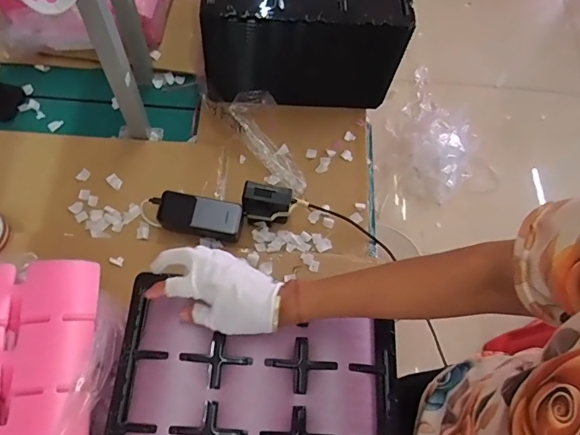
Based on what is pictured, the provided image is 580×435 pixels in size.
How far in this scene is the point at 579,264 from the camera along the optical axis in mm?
313

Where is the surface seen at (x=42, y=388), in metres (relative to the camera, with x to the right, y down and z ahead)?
(-0.288, 0.199, 0.506)

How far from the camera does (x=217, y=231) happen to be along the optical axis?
27.74 inches

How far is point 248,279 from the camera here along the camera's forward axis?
511mm

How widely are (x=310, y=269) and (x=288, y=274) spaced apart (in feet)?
0.123

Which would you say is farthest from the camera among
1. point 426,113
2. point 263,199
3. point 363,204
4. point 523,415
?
point 426,113

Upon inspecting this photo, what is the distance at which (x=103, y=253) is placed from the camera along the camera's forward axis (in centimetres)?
71.8

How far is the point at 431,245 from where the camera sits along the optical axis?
1.735m

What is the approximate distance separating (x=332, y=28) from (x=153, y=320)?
0.521 m

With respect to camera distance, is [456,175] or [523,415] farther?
[456,175]

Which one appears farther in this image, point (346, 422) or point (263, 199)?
point (263, 199)

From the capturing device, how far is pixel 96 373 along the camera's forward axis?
0.519m

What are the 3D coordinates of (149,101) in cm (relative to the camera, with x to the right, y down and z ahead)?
(-27.6, -22.6, 87.9)

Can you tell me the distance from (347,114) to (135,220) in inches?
17.48

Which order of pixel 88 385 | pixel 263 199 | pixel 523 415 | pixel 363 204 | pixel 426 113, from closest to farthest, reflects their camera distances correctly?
pixel 523 415
pixel 88 385
pixel 263 199
pixel 363 204
pixel 426 113

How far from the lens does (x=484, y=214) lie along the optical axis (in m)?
1.839

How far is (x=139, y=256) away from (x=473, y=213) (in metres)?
1.483

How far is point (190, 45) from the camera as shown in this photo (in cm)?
93.4

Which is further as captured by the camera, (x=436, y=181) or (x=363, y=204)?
(x=436, y=181)

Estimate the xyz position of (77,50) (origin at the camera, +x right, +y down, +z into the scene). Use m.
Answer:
(-0.412, -0.324, 0.871)

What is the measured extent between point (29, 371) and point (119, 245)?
253 millimetres

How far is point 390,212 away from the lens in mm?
1716

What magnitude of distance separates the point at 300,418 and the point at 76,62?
0.797 m
